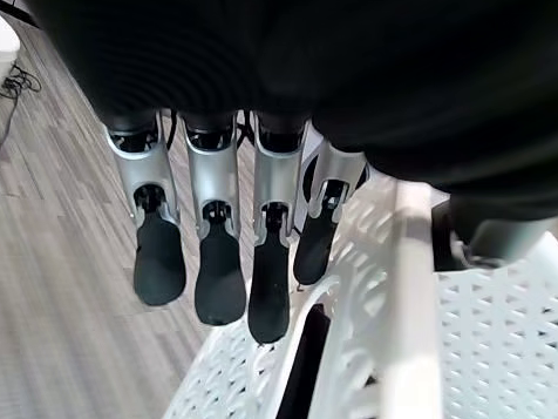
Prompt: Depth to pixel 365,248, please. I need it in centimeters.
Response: 12.4 cm from the camera.

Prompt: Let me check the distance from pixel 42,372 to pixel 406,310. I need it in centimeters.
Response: Straight line: 89.6 cm.

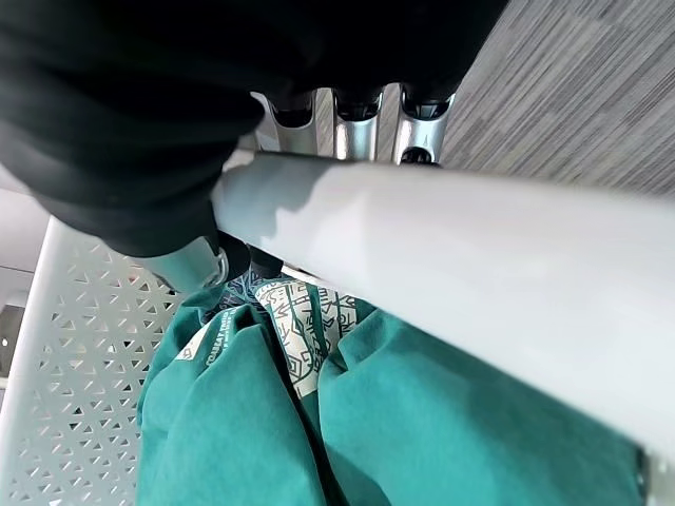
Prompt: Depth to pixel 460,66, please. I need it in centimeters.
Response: 9.3 cm from the camera.

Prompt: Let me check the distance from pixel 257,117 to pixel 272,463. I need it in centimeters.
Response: Straight line: 12.9 cm.

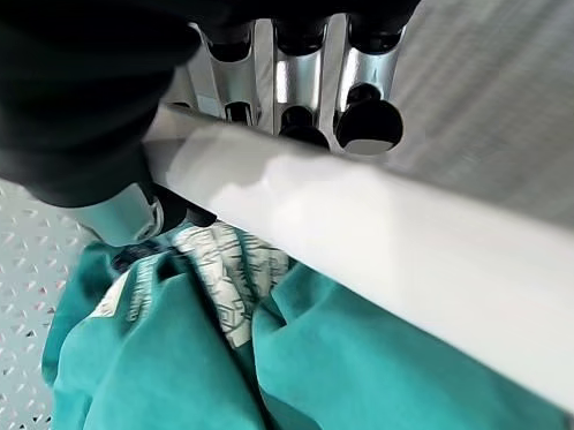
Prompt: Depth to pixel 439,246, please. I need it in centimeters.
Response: 7.5 cm from the camera.

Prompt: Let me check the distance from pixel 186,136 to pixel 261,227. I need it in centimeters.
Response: Straight line: 3.9 cm.

